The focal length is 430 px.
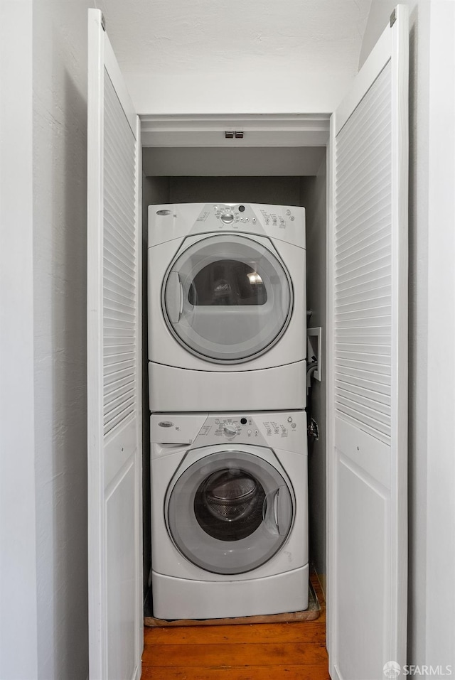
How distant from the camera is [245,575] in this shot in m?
1.81

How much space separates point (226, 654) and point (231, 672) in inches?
3.5

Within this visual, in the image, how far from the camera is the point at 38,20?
952 mm

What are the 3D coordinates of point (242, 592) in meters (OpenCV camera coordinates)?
(0.06, 1.07, 1.81)

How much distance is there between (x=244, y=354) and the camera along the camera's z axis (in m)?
1.78

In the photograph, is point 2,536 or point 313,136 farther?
point 313,136

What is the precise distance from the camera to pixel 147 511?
2111 mm

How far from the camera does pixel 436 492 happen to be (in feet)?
3.12

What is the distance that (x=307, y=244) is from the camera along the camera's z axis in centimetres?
236

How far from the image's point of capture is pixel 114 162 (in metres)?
1.17

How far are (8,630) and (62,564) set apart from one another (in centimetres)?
25

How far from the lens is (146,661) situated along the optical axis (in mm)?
1609

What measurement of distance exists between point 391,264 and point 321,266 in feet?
3.28

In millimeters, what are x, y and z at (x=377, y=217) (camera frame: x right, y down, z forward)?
(398, -325, 1129)

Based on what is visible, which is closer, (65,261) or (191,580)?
(65,261)

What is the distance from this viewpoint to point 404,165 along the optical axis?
1012 mm

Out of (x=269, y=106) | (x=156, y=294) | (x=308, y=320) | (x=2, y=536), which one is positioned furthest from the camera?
(x=308, y=320)

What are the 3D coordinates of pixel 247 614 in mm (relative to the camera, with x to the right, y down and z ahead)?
(83, 1171, 1816)

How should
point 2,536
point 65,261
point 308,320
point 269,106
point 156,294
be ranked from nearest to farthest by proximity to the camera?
point 2,536
point 65,261
point 269,106
point 156,294
point 308,320

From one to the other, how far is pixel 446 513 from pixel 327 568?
79cm

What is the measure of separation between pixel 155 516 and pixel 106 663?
2.47ft

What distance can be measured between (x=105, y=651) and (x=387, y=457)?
0.83 m

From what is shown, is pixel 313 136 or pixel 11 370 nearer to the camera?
pixel 11 370
